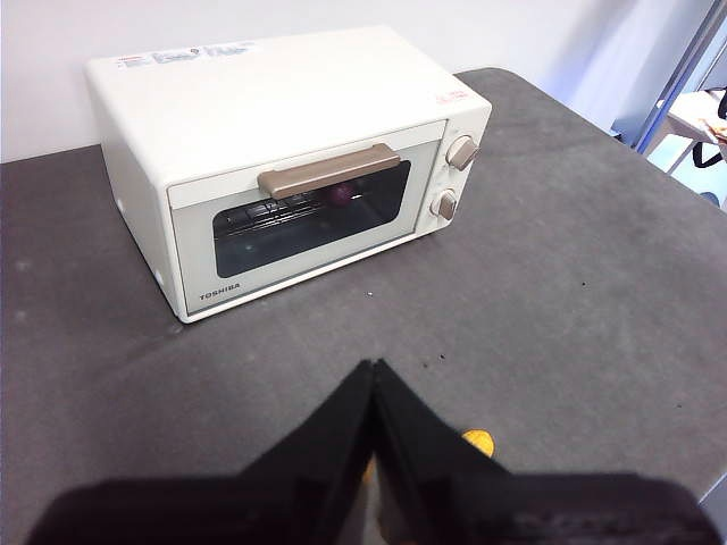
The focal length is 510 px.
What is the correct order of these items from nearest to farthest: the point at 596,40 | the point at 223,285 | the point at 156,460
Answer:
the point at 156,460 < the point at 223,285 < the point at 596,40

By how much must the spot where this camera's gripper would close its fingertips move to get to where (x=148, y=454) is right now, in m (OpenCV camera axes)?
(-0.199, 0.131, 0.335)

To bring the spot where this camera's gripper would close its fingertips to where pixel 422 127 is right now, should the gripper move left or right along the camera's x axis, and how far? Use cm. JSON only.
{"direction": "right", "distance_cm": 4.9}

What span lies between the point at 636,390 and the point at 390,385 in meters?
0.56

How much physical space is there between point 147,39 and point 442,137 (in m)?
0.44

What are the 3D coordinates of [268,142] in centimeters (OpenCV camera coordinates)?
(-9.0, -11.3, 44.7)

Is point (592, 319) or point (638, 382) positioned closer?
point (638, 382)

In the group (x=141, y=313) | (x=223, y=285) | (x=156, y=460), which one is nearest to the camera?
(x=156, y=460)

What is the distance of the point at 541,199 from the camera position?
808mm

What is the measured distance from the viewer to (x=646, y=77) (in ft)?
5.27

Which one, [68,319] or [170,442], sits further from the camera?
[68,319]

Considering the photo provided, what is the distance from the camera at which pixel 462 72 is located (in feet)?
3.59

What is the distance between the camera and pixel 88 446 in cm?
45.5

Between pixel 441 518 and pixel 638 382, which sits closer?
pixel 441 518

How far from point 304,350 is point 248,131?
0.23m

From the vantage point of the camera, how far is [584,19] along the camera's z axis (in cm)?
122.0

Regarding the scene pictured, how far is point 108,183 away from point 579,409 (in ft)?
2.14

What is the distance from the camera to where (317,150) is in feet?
1.50

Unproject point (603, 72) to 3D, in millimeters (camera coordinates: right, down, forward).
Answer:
(638, -555, 1429)

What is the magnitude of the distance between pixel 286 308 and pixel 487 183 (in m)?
0.41

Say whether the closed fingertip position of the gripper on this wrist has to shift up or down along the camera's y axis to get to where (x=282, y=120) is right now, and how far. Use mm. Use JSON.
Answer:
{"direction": "up", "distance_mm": 170}

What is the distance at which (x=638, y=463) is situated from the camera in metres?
0.52

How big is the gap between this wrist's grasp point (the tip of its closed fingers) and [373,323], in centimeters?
46.5

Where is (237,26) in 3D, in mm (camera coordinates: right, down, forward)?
(-197, -363, 763)

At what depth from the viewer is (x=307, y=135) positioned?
0.46 meters

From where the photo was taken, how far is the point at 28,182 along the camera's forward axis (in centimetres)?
67.8

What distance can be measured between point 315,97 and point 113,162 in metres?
0.22
